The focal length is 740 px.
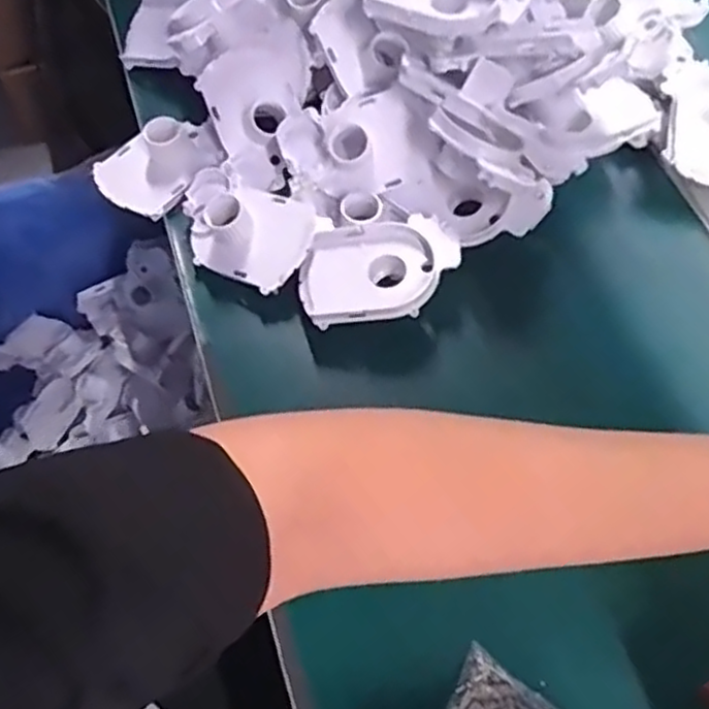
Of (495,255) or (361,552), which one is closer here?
(361,552)

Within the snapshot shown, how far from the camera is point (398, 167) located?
49.4 centimetres

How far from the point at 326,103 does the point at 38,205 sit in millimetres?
362

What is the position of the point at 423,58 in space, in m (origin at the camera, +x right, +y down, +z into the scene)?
(0.046, -0.198, 0.492)

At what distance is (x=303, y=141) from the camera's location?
0.496 m

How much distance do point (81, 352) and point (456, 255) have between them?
0.548 metres

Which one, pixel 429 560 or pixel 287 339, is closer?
pixel 429 560

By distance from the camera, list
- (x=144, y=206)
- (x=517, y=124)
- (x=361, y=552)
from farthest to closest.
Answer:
1. (x=144, y=206)
2. (x=517, y=124)
3. (x=361, y=552)

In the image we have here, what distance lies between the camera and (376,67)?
50.5 centimetres

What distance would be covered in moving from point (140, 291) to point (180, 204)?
299 mm

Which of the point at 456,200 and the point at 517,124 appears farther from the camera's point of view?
the point at 456,200

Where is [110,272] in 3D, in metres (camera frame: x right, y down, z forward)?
(-0.279, -0.094, 0.824)

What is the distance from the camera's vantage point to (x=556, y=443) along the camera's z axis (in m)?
0.300

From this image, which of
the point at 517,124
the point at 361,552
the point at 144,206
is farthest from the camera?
the point at 144,206

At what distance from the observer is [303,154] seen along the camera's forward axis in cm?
49.7

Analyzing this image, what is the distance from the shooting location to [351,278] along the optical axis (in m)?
0.470

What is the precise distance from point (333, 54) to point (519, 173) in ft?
0.529

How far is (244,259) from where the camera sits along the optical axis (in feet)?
1.569

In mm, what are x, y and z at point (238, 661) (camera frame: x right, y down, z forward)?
(-83, 219, 527)

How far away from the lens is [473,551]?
1.013ft

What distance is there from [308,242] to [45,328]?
0.516 m

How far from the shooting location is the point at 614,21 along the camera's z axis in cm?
52.4

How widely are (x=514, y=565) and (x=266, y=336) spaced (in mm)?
236
